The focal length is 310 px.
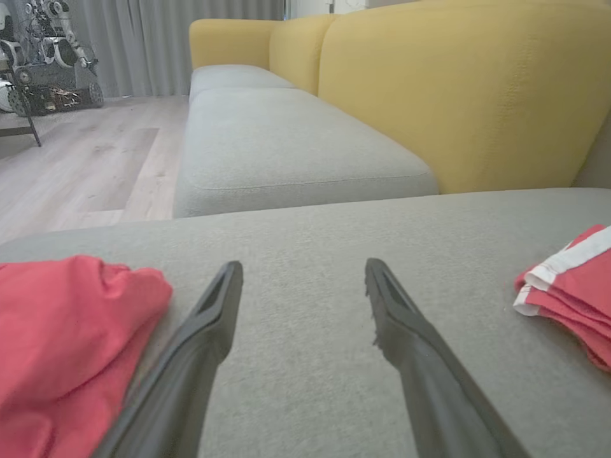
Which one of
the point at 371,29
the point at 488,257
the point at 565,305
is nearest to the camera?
the point at 565,305

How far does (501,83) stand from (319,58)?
1.12 m

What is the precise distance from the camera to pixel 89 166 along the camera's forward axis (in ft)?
4.96

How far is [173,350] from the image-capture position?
2.69 inches

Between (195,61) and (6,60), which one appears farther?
(195,61)

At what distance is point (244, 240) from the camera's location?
343 millimetres

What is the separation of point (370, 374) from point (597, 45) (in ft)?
2.41

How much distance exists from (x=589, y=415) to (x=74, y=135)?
255.8cm

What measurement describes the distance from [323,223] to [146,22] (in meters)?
3.60

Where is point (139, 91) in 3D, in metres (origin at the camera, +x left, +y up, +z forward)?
(1.716, 1.424, 3.204)

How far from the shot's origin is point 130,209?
1164 millimetres

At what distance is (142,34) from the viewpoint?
2996 mm

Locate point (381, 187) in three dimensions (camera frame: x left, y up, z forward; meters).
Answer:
(-0.155, 0.083, 0.640)

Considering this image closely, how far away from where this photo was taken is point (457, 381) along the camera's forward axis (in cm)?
6.0

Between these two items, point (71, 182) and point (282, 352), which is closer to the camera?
point (282, 352)

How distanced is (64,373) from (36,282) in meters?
0.06

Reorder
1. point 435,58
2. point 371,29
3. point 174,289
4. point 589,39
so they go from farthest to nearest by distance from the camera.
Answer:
1. point 371,29
2. point 435,58
3. point 589,39
4. point 174,289

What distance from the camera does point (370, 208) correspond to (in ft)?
1.42

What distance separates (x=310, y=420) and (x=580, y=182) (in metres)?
0.88

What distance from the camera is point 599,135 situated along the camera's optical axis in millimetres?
676

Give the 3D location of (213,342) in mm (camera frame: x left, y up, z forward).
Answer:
(23, -28, 75)

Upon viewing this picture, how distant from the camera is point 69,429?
0.499 ft
